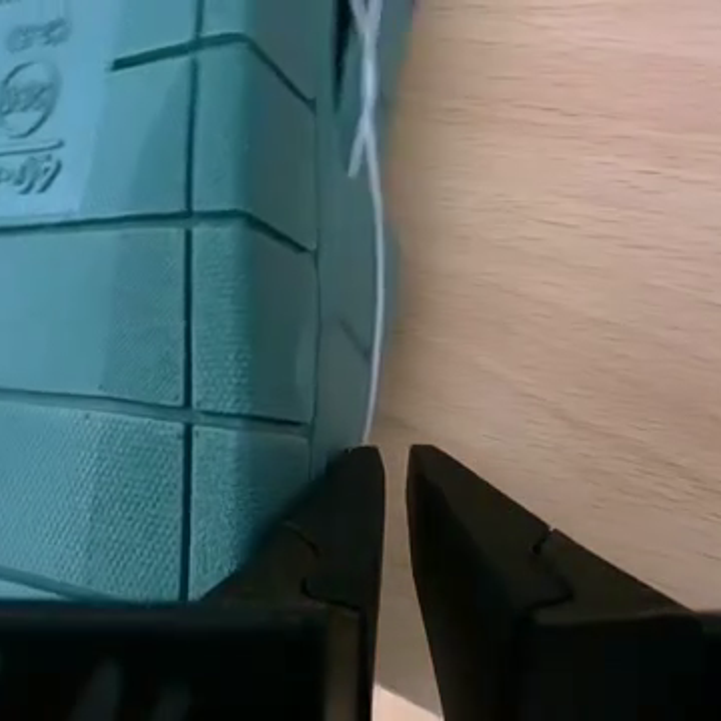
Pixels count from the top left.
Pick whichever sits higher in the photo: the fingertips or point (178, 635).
the fingertips
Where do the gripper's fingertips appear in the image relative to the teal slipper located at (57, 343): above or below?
below
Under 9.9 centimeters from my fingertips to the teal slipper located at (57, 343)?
yes
